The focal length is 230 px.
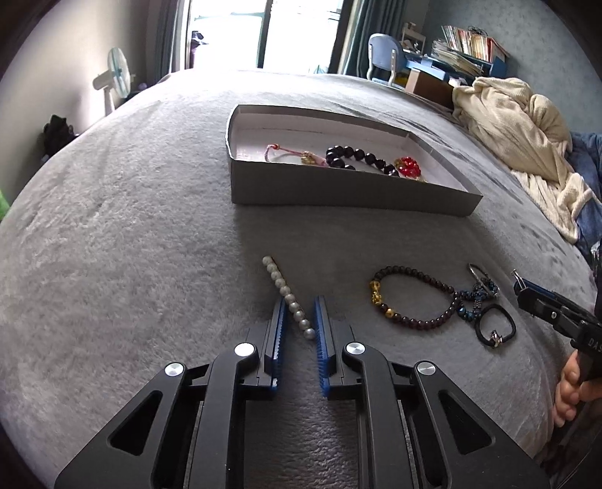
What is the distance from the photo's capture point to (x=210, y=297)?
0.376 feet

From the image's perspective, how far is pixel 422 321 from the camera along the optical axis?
0.407 feet

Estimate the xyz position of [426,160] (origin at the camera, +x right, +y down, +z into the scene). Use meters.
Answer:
(0.203, -0.142, 0.316)

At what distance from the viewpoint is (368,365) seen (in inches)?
2.65

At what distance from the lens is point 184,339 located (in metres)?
0.095

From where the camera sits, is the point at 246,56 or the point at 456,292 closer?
the point at 456,292

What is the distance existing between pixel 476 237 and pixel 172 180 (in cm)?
33.2

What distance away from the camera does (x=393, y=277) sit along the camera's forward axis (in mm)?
151

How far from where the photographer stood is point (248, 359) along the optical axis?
0.234ft

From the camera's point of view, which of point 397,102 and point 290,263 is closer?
point 290,263

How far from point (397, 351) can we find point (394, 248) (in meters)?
0.087

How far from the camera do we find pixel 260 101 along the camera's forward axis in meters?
0.407

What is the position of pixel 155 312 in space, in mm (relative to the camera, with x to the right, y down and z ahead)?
(-76, 33, 100)

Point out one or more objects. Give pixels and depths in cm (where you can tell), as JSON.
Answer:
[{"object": "pink cord bracelet", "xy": [285, 150]}, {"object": "standing fan", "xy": [116, 75]}, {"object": "shallow grey box", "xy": [338, 187], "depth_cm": 17.5}, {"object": "pearl hair pin", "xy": [285, 291], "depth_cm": 12.4}, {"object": "cream blanket", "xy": [519, 124]}, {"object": "gold charm", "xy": [376, 295], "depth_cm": 13.2}]

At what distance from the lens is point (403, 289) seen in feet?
0.475

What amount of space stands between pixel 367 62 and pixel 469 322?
2495 mm

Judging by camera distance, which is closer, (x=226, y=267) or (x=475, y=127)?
(x=226, y=267)

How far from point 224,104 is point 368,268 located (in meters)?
0.410
